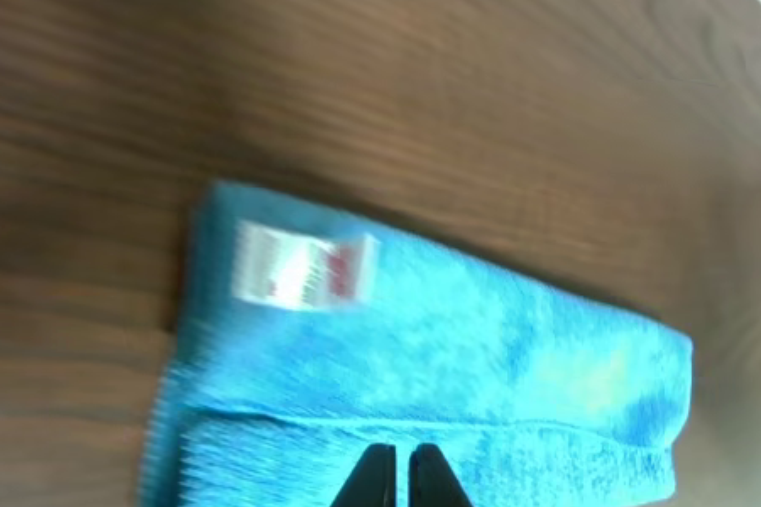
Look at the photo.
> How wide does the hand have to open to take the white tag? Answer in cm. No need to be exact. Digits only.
2
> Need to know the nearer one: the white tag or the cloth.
white tag
